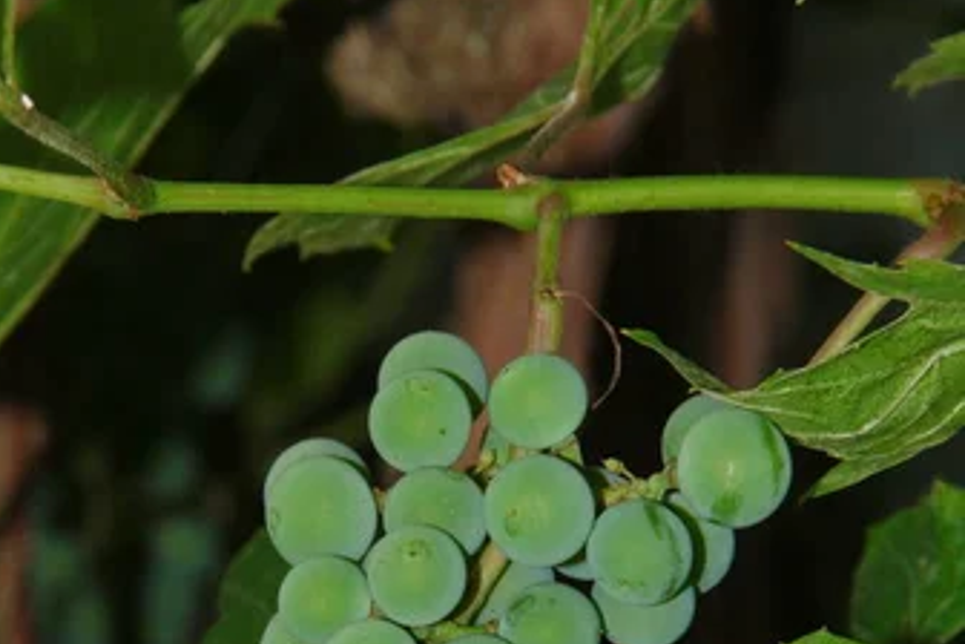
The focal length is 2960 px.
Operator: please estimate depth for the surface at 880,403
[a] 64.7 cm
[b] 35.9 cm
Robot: [b]
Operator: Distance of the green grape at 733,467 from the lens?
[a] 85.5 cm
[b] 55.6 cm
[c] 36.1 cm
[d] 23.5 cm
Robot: [c]
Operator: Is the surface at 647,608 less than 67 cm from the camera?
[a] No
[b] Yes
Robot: [b]
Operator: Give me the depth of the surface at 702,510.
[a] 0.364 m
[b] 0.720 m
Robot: [a]
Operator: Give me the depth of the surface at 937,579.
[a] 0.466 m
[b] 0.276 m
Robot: [a]
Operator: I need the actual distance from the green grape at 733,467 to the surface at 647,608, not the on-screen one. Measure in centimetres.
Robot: 2.0 cm
